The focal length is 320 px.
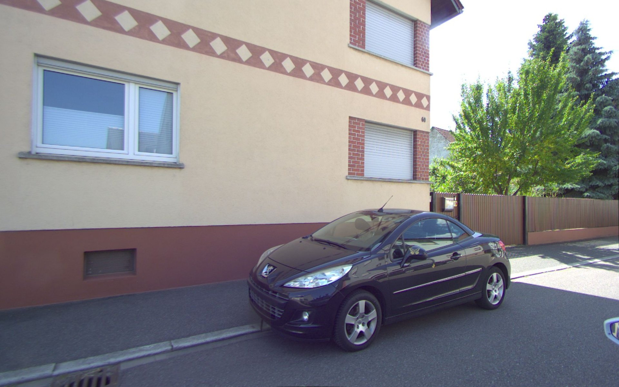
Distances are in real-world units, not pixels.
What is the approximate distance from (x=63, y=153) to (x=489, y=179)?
13.0m

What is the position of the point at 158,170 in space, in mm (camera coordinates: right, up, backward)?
(-2409, 382, -4973)

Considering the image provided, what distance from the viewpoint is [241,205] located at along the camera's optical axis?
5715 millimetres

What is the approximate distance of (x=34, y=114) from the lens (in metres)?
4.30

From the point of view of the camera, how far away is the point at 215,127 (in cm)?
545

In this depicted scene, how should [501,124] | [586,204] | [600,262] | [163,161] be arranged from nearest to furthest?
[163,161], [600,262], [501,124], [586,204]

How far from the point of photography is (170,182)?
5081mm

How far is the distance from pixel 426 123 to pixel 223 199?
19.1 ft

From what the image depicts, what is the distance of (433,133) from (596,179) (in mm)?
22357

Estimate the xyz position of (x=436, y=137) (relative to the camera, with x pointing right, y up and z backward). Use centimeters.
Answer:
(1385, 624, -3542)

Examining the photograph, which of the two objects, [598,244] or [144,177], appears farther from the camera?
[598,244]

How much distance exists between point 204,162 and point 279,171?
140 centimetres

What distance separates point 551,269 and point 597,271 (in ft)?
3.38

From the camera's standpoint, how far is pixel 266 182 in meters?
5.98

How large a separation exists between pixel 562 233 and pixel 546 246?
3428mm

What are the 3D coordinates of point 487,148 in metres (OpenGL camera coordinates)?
(6.81, 1.77, -12.28)

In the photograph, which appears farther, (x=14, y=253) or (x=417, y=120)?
(x=417, y=120)

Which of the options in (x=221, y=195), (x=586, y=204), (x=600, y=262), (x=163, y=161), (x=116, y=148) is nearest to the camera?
(x=116, y=148)

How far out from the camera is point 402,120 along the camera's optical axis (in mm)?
8018

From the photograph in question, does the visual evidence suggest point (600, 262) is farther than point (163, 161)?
Yes

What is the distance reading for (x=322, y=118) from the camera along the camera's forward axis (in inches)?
263

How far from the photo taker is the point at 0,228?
4030 mm

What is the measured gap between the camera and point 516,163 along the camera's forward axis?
41.3 ft
